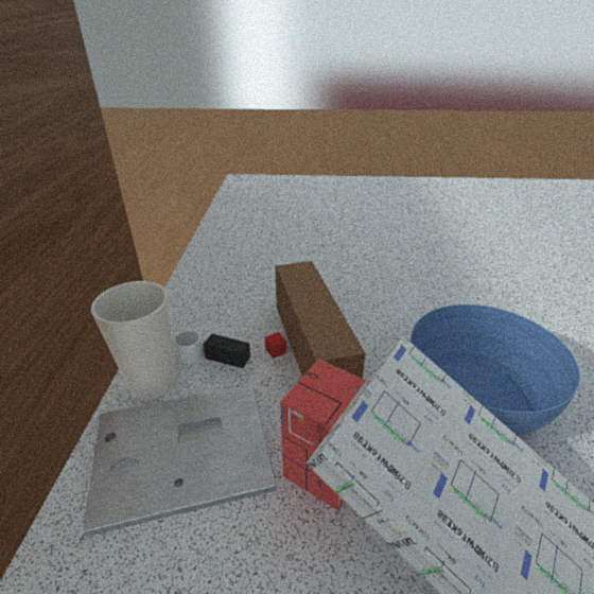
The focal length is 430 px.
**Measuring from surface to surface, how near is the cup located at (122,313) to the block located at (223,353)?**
37 millimeters

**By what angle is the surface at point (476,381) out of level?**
0 degrees

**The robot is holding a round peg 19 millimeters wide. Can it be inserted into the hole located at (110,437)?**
No

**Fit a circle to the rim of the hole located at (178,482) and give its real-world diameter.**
8 millimeters

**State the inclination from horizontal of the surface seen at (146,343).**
84 degrees

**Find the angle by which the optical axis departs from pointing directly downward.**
55 degrees

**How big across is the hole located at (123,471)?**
28 millimeters

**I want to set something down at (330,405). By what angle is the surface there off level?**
0 degrees

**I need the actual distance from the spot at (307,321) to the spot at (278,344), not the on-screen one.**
64 millimeters

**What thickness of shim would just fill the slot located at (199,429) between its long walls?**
22 millimeters

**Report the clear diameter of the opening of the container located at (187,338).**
28 millimeters

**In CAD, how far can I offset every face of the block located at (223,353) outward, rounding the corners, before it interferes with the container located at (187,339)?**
4 millimeters

